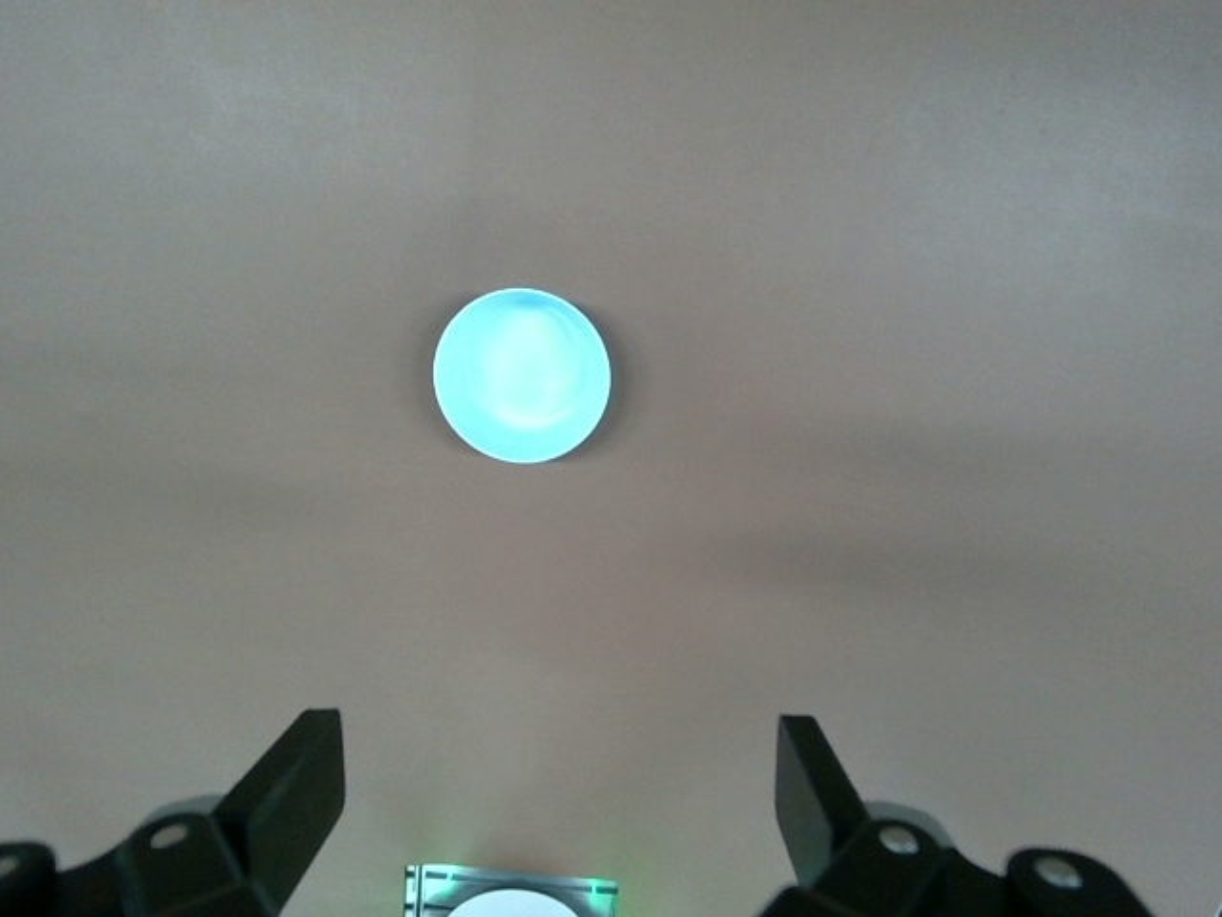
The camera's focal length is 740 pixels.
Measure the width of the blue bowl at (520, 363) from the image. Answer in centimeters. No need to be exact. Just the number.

12

